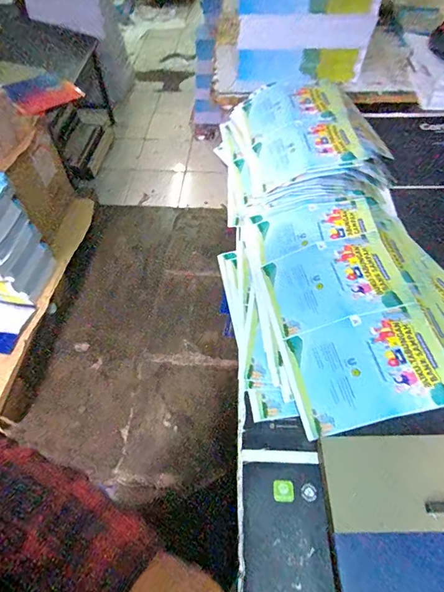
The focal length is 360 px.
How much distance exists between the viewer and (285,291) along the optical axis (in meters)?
0.617

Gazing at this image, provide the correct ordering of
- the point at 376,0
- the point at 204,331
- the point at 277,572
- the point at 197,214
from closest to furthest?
the point at 277,572 < the point at 376,0 < the point at 204,331 < the point at 197,214

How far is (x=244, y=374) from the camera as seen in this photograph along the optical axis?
0.560m

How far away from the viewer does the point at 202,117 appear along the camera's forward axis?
96.85 inches

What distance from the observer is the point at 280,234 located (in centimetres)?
68.5

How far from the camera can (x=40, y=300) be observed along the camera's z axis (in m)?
1.470

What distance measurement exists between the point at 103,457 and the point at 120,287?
741mm

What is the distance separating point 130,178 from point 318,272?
188.0 centimetres

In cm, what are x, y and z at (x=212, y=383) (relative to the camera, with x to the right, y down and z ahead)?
(-3.7, 33.8, 140.1)

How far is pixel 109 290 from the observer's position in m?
1.671

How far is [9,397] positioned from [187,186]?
58.93 inches

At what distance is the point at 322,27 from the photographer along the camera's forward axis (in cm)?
92.2

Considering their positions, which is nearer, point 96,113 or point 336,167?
point 336,167

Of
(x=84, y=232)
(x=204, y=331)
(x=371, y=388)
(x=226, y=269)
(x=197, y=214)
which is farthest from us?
(x=197, y=214)

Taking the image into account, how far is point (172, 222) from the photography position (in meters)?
1.929

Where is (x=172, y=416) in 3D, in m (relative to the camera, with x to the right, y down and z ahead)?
(-0.183, 0.445, 1.339)

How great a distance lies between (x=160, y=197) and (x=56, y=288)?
861 millimetres

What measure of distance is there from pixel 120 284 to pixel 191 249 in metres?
0.385

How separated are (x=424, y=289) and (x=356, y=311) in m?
0.154

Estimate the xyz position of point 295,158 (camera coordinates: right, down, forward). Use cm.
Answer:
(14.5, -27.4, 72.0)

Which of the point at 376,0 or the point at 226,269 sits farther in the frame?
the point at 376,0

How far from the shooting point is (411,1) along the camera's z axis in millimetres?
1335

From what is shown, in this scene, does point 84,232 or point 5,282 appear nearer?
point 5,282
